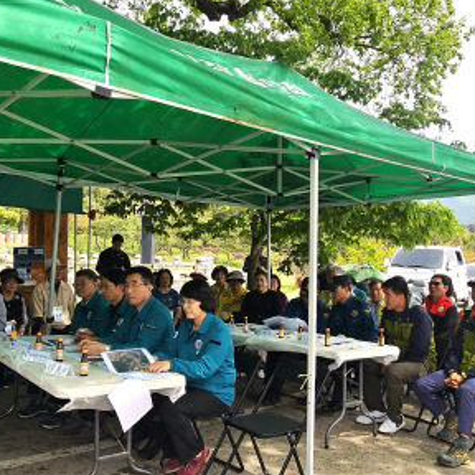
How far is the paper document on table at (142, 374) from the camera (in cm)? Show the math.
Edges: (116, 373), (168, 373)
True span ≈ 33.7 cm
Span in the image = 168 − 116 = 52 px
Focal length ≈ 590 px
Depth = focal length × true span / span in the image = 590 × 33.7 / 52 = 382.4 cm
